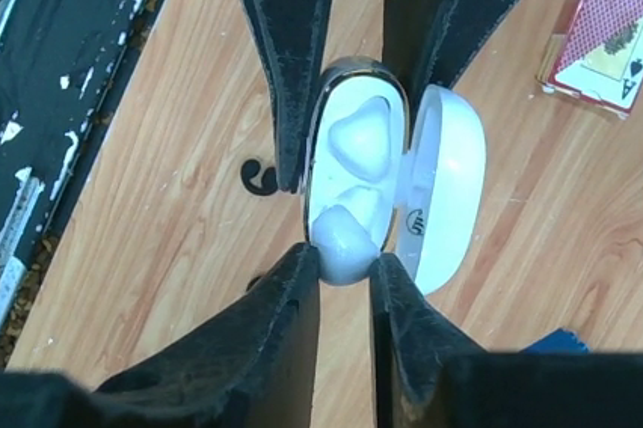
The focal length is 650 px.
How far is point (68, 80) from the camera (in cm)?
38.3
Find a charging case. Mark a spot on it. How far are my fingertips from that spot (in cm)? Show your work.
Where the fingertips would meet: at (343, 261), depth ≈ 14.9 cm
Charging case: at (396, 190), depth ≈ 15.9 cm
Ahead = object depth - fingertip depth = 15.9 - 14.9 = 1.0 cm
Right of the fingertips ≈ 1.3 cm
Down from the fingertips ≈ -1.6 cm
Total distance = √(ahead² + right² + down²) = √(1.0² + 1.3² + (-1.6)²) = 2.3 cm
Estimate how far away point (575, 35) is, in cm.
41.1
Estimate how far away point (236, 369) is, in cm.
8.0
